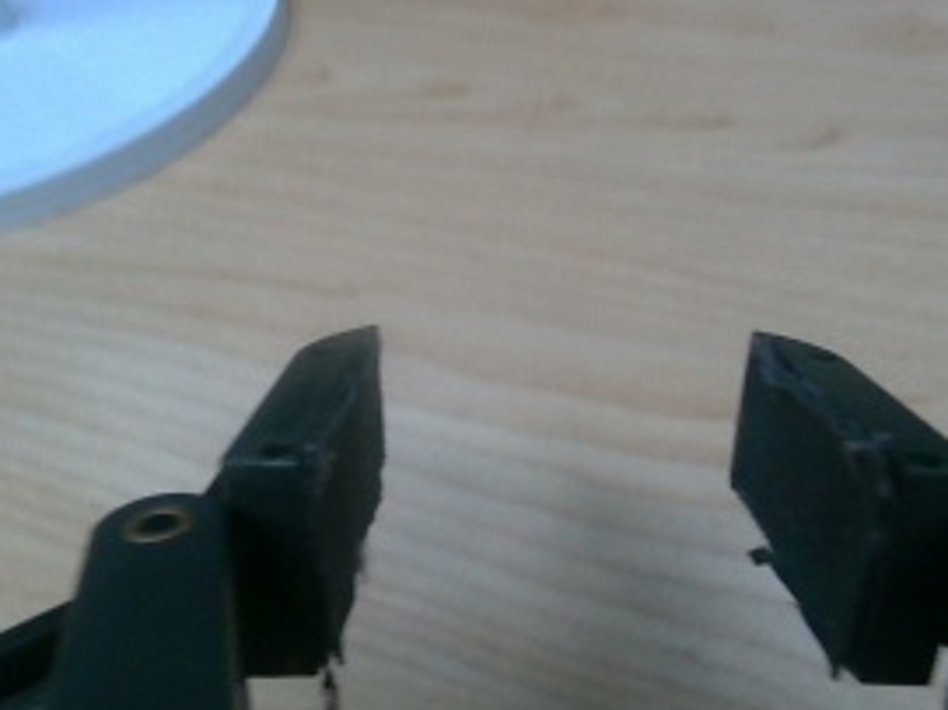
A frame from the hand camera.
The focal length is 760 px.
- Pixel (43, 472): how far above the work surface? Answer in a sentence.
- Pixel (43, 472) is 0.0 in above the work surface.
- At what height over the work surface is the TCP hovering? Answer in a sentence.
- The tool tip's height over the work surface is 2.0 in.
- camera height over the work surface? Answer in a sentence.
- The camera is 5.7 in above the work surface.
